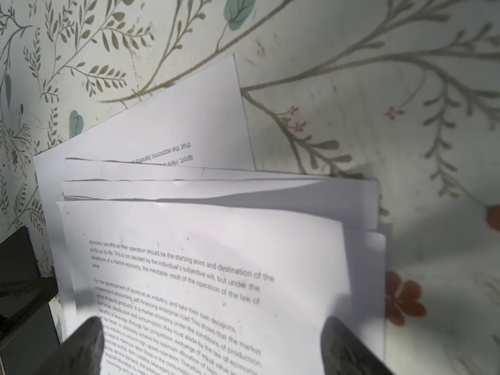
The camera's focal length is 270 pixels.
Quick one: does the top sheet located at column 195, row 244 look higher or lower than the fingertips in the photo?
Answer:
Higher.
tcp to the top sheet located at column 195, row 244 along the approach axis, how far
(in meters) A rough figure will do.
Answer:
0.05 metres.
